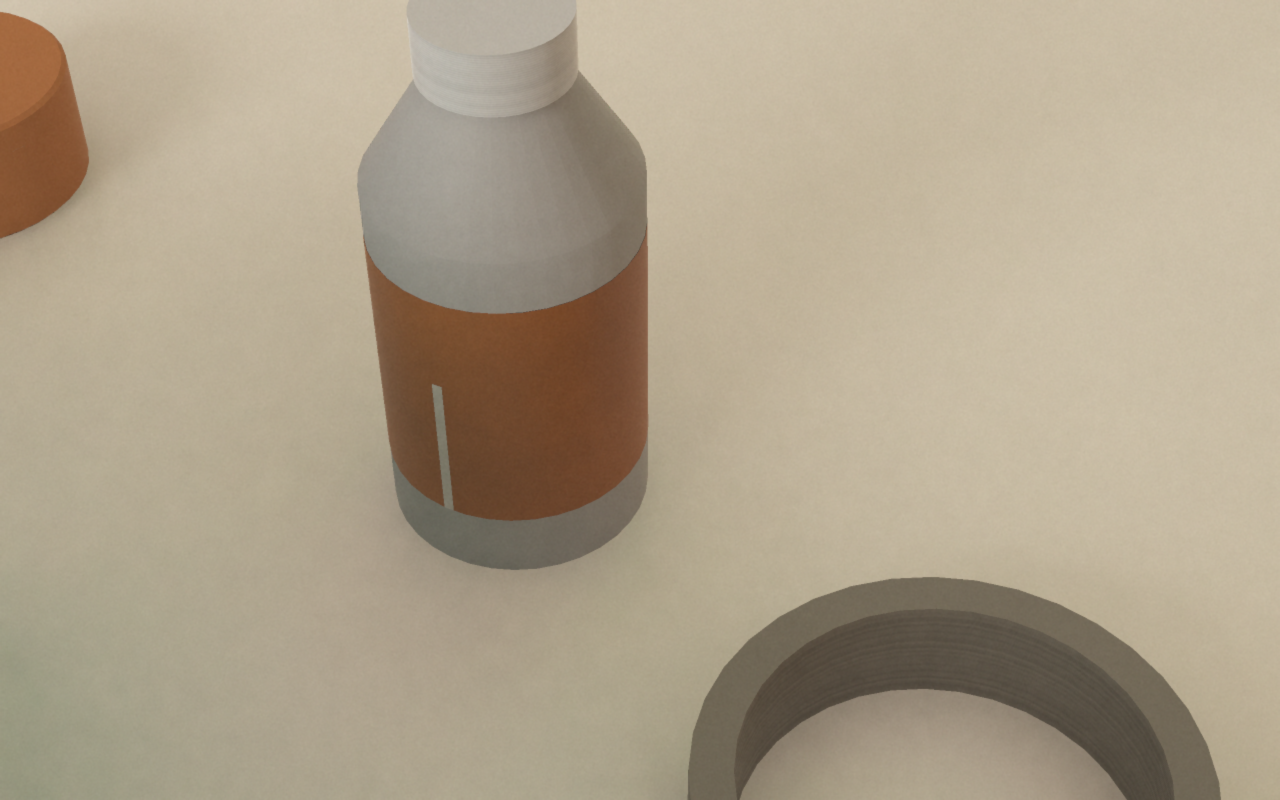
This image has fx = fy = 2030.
- Point column 427, row 479 is less than 0.17m from camera, true?
= no
- how far away is the bottle located at column 509, row 288 from the camera in this shot
I need it in metres.
= 0.367
- Need depth of point column 161, row 145 from the camera. I need it in metres.
= 0.526
- How far back from the lens is point column 980, row 663 (metres)?
= 0.388
- closest to cam between point column 348, row 223 and point column 1230, row 572?
= point column 1230, row 572
- Distance from point column 161, row 145 to the bottle located at column 509, row 288 (metres)?
= 0.194
